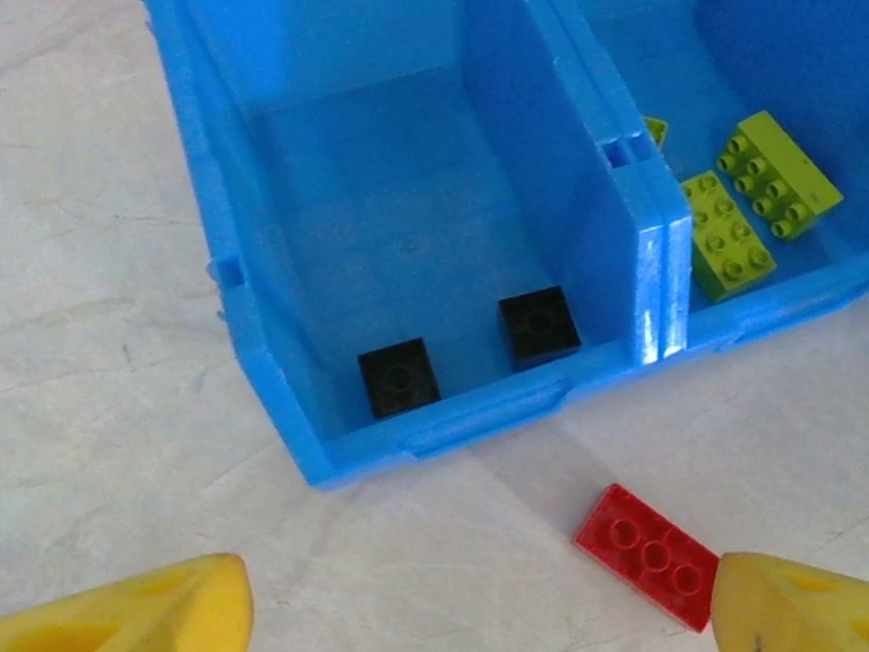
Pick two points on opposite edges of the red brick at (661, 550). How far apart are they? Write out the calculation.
Actual size: about 3.2 cm
Opposite edges: (635, 587), (678, 527)
Size in pixels = sqrt((678 - 635)^2 + (587 - 527)^2) = 74 px
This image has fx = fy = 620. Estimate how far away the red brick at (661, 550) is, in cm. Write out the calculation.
Depth = focal length * actual size / size in pixels = 620 * 3.2 / 74 = 26.8 cm
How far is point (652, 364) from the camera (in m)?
0.265
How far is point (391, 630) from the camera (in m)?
0.274
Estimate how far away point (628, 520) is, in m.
0.271
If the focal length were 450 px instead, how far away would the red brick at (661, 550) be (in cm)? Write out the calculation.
Depth = focal length * actual size / size in pixels = 450 * 3.2 / 74 = 19.5 cm
